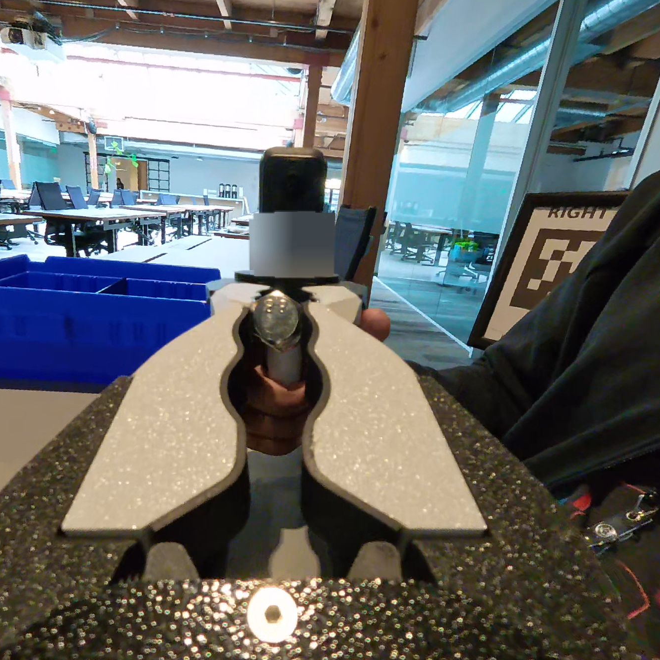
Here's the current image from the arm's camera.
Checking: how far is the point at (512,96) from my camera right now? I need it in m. Somewhere near 4.382 metres.
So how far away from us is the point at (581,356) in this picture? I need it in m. Maybe 0.330 metres.
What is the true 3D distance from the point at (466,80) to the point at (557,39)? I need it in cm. It's about 202.5 centimetres.
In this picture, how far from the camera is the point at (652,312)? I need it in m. 0.305 metres.
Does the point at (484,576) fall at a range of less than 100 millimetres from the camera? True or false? true
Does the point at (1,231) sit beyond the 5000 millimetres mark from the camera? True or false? false
